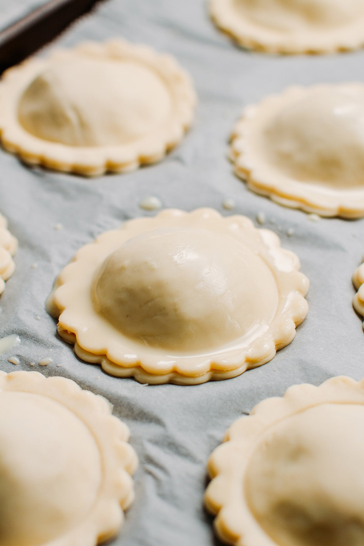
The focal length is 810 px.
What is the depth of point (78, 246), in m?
0.322
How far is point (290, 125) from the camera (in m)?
0.351
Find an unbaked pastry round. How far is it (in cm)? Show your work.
Pixel: (180, 298)
Opposite edges: (49, 307), (306, 289)
Span in pixels = sqrt((306 - 49)**2 + (307 - 289)**2) = 258 px
True span ~ 9.0 cm
Depth = focal length * true span / span in pixels = 810 * 9.0 / 258 = 28.3 cm
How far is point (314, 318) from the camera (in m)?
0.294
